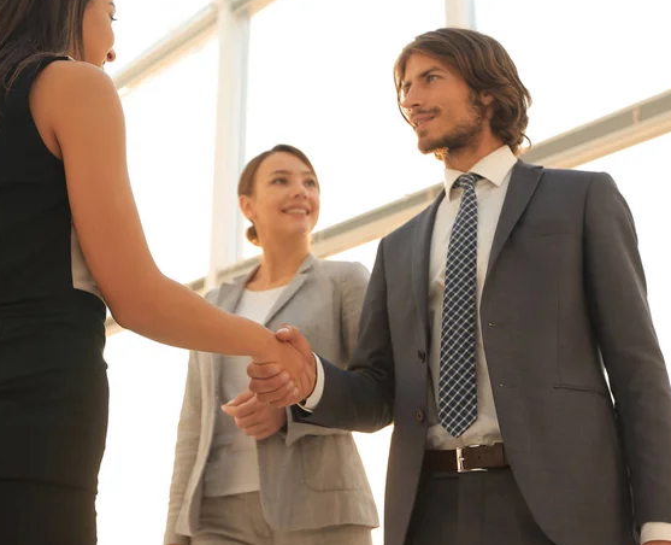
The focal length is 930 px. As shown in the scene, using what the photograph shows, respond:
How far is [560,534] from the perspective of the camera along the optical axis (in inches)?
64.3

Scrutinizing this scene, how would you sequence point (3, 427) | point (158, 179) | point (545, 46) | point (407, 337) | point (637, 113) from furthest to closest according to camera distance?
1. point (158, 179)
2. point (545, 46)
3. point (637, 113)
4. point (407, 337)
5. point (3, 427)

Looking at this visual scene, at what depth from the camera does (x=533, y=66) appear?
3641 millimetres

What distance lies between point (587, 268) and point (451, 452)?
0.46 metres

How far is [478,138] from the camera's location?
227 centimetres

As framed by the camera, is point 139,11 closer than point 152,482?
No

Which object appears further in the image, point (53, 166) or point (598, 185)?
point (598, 185)

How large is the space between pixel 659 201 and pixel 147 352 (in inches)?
123

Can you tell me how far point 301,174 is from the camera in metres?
2.89

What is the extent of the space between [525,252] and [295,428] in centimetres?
76

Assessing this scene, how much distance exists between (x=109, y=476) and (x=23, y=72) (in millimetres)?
4359

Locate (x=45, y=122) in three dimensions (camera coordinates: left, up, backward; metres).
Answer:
(0.38, 0.19, -1.21)

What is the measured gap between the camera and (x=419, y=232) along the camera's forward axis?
218cm

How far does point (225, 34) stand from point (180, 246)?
1247 mm

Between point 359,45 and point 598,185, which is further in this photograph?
point 359,45

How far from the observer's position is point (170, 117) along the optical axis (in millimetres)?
5853

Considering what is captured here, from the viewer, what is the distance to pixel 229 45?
5323mm

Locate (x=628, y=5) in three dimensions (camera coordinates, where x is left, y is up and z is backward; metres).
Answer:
(-1.05, 0.96, -3.36)

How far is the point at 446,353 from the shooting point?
6.28ft

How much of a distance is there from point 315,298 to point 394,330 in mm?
514

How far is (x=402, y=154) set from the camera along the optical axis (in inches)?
161

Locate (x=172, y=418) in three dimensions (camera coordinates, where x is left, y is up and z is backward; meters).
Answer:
(0.86, -0.78, -4.95)

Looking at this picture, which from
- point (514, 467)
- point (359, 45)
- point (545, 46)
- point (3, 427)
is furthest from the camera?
point (359, 45)
